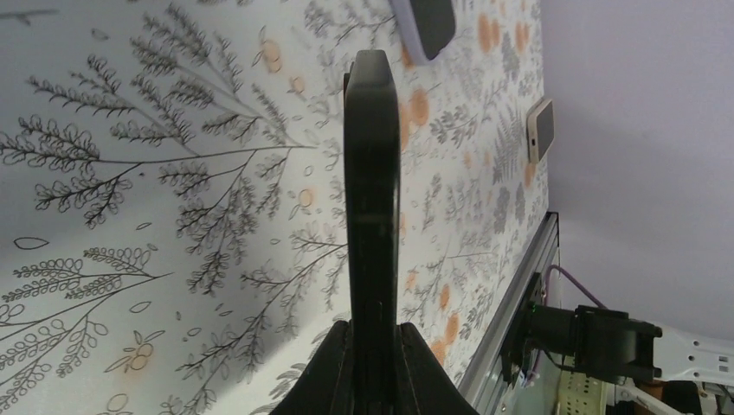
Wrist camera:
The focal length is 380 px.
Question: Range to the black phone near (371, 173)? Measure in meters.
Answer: 0.059 m

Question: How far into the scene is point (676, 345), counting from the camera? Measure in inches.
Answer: 17.2 in

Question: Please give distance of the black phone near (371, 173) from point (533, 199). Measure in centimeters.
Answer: 60.7 cm

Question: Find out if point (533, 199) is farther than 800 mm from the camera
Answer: no

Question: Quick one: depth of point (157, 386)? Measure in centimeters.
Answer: 13.1 cm

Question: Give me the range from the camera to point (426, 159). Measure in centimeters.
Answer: 29.4 cm

